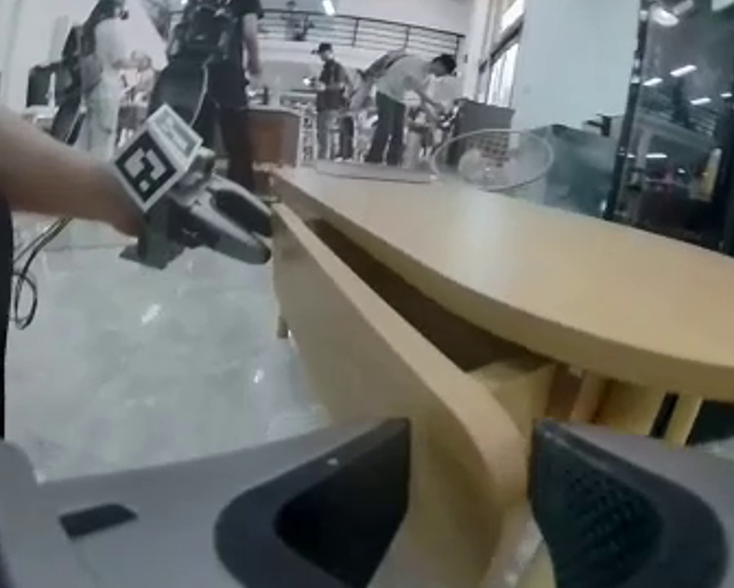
The actual distance between the point at (617, 134) and the point at (534, 73) is close to 1.88 metres.
From the lens, the point at (540, 110) is about 2.49 metres away.
The segment joining the point at (540, 110) and the point at (219, 3) has a length of 2.70 metres.
In camera coordinates, the point at (219, 3) has a depth of 1.48 metres.
Between the point at (617, 134) and the point at (534, 73), the one lying at greater depth is the point at (534, 73).
The distance from the camera to the point at (534, 178) is 1.48 metres.
Out of the point at (232, 405) and the point at (545, 158), closest to the camera is the point at (232, 405).
